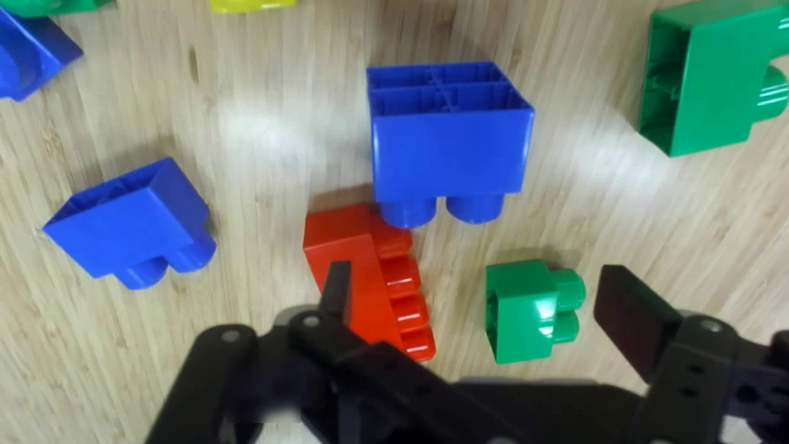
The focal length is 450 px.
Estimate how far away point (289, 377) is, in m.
0.11
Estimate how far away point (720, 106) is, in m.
0.21
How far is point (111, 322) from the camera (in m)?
0.31
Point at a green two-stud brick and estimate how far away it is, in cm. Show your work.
Position in the image: (521, 315)
Opposite edges: (485, 316), (582, 304)
Apparent size = sqrt((582 - 485)^2 + (316 - 304)^2) = 98 px
True size ≈ 6.4 cm
Depth = focal length * true size / apparent size = 450 * 6.4 / 98 = 29.4 cm
